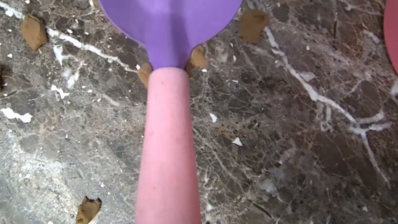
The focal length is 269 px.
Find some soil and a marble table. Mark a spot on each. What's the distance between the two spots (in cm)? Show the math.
Soil: at (33, 32), depth ≈ 25.4 cm
Marble table: at (324, 173), depth ≈ 22.3 cm
Difference across the image ≈ 28.2 cm
Depth difference = 25.4 - 22.3 = 3.1 cm
Straight-line distance = √(difference across the image² + depth difference²) = √(28.2² + 3.1²) = 28.4 cm
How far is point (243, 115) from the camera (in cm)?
23.5
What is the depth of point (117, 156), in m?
0.24
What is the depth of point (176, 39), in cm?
11.8
